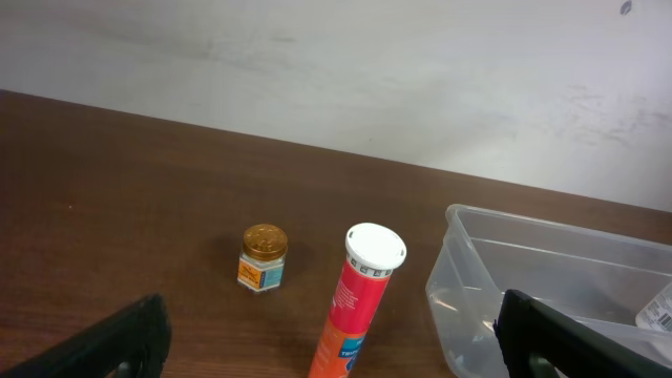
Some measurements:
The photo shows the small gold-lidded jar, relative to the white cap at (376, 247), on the left.
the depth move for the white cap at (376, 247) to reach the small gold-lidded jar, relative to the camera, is farther
